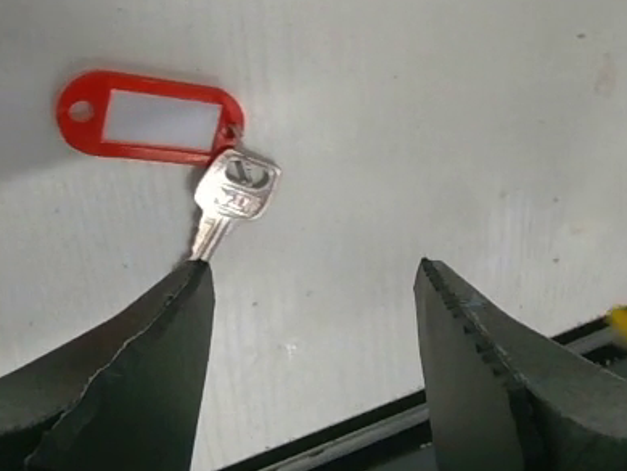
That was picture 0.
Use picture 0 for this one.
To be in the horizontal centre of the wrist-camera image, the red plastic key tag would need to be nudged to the right.
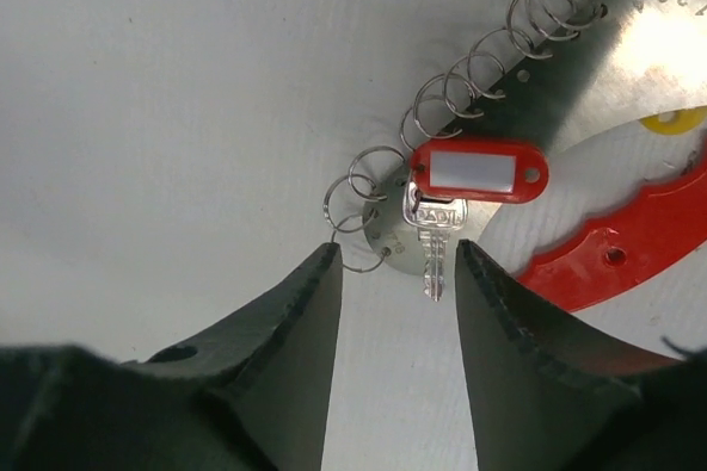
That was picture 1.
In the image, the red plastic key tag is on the right.
